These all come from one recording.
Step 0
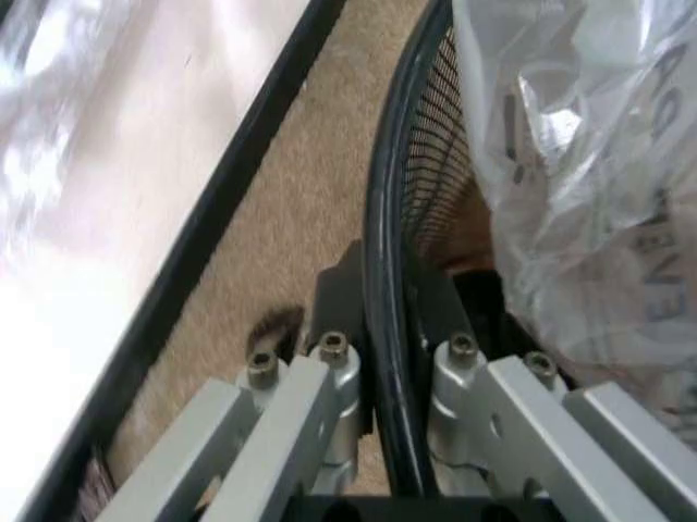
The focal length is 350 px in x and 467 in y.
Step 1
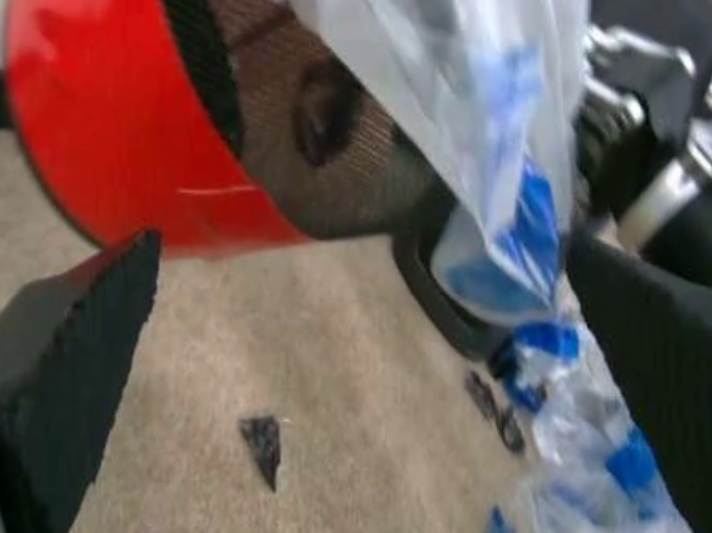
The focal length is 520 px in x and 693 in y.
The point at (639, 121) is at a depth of 27 centimetres.
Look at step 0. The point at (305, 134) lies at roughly 40 centimetres from the camera.
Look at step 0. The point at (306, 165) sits 40 centimetres from the camera.
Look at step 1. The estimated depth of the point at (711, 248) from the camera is 27 centimetres.
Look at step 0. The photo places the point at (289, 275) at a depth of 37 centimetres.
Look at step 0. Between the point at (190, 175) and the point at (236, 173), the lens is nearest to the point at (190, 175).
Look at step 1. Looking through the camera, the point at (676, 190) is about 28 centimetres away.
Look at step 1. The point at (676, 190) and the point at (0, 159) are 54 centimetres apart.
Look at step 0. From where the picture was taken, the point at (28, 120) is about 18 centimetres away.
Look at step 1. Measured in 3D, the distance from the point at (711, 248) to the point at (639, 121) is 6 centimetres.
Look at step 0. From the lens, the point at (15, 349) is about 23 centimetres away.
